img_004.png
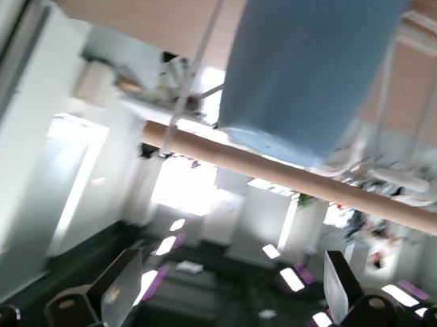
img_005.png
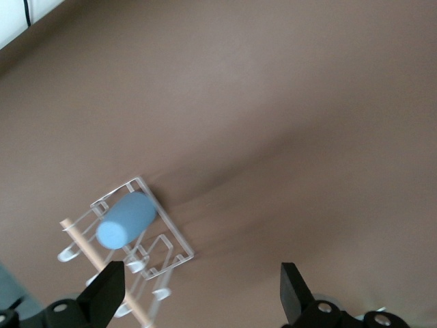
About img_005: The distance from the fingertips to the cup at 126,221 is 32.5 cm.
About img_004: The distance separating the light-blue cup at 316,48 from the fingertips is 11.2 cm.
